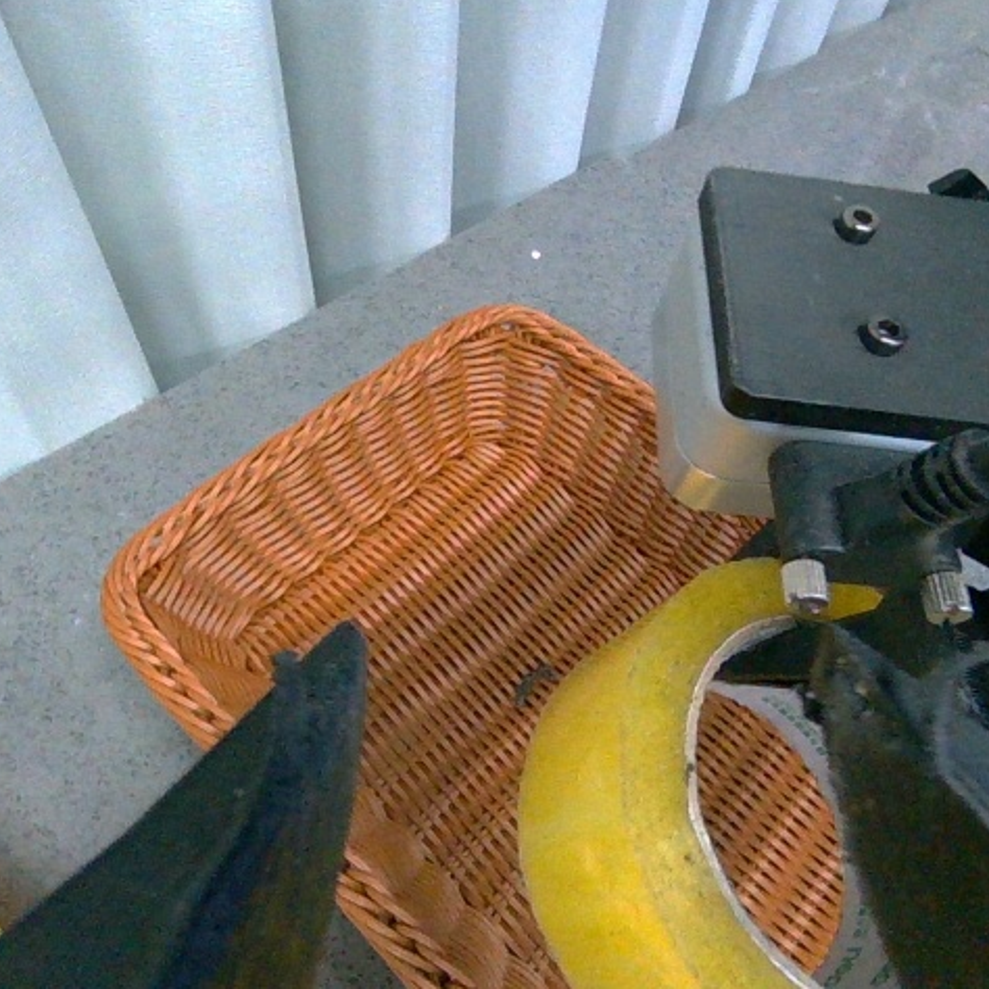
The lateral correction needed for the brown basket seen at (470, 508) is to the left.
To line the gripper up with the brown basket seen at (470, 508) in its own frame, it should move 0.024m to the left and 0.142m down.
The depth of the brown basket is 0.412m.
